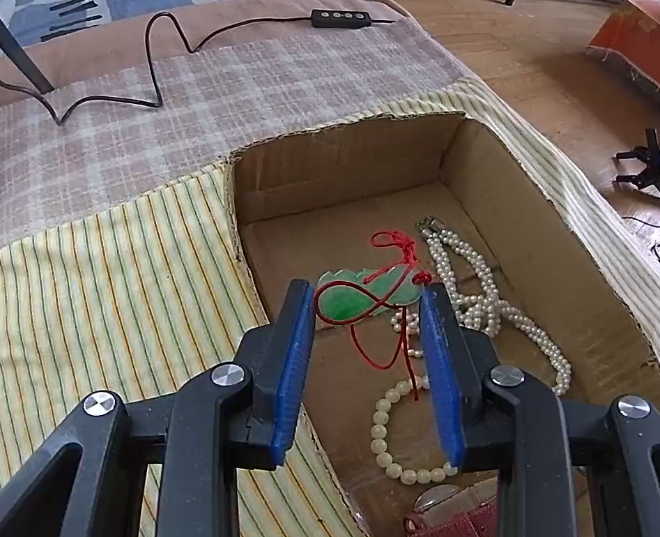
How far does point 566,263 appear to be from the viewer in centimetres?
22.6

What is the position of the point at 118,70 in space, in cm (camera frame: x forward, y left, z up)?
(32.5, 19.6, 16.8)

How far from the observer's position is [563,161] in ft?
1.11

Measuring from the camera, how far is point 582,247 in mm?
214

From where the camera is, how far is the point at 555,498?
52 mm

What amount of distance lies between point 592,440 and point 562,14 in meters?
2.07

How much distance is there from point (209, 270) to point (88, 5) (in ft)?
1.43

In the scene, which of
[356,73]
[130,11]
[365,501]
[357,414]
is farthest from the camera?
[130,11]

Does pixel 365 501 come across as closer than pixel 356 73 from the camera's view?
Yes

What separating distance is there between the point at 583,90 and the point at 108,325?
1.40 metres

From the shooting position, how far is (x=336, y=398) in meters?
0.21

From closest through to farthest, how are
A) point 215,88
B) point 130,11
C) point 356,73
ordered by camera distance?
point 215,88 → point 356,73 → point 130,11

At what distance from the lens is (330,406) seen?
213 millimetres

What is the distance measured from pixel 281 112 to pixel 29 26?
380mm

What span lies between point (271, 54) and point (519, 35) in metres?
1.27

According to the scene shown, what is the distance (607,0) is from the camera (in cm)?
184.5

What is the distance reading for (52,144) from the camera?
0.27m

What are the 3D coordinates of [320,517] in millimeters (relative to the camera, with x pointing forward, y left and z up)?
(185, 7, -123)

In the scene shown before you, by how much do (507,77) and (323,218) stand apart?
1046mm

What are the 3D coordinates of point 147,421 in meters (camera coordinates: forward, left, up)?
(0.075, 0.035, -0.031)

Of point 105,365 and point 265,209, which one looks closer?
point 105,365

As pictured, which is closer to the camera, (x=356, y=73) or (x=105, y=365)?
(x=105, y=365)

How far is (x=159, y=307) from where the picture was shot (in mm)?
227
